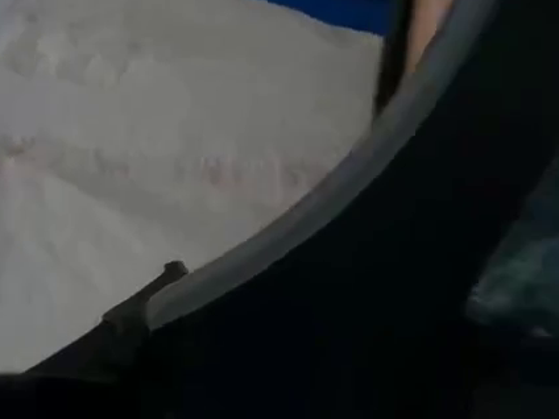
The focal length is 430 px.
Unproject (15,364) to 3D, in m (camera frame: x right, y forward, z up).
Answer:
(-0.240, 0.360, -0.141)

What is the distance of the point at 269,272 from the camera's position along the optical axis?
0.219 ft

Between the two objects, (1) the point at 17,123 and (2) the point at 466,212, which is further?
(1) the point at 17,123

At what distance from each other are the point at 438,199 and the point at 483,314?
2.3cm

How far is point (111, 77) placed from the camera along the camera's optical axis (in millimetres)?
399

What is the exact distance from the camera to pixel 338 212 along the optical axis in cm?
6.4

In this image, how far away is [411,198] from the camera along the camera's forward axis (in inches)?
2.50

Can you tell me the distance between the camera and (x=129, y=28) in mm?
404

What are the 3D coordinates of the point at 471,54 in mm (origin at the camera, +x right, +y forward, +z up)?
(24, 56, 19)

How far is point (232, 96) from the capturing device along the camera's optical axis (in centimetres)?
46.0

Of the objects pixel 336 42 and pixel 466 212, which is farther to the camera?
pixel 336 42

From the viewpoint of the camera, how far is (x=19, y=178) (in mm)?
364

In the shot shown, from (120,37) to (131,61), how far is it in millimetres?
24

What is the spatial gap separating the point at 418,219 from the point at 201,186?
1.311ft

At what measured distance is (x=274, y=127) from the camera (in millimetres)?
486

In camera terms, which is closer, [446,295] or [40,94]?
[446,295]

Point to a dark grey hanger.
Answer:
(331, 191)

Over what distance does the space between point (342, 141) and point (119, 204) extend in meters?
0.271
